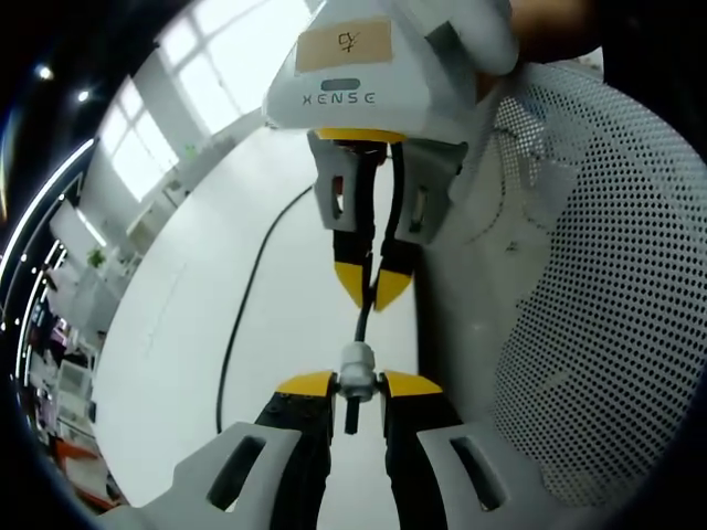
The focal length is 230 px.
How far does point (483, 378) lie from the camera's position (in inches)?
6.87

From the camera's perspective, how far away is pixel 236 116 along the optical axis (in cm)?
177.3

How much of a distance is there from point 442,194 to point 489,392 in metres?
0.177

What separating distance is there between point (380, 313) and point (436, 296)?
65 mm

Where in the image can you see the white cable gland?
[357,369]

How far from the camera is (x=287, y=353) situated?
0.256 metres

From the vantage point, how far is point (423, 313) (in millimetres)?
239

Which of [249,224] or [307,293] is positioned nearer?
[307,293]

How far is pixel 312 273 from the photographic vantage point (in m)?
0.325

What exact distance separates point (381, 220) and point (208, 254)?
416 mm

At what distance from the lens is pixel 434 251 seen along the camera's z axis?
28.1cm

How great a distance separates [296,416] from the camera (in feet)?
0.218

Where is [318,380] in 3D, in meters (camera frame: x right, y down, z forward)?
(-0.018, 0.052, 0.099)

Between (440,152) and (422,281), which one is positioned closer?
(440,152)

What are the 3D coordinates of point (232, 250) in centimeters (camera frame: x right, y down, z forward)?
(-26.3, -3.7, 44.4)

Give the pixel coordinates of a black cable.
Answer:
(363, 322)

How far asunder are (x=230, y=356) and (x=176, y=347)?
0.556 feet

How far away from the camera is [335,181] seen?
4.98 inches

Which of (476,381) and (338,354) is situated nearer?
(476,381)
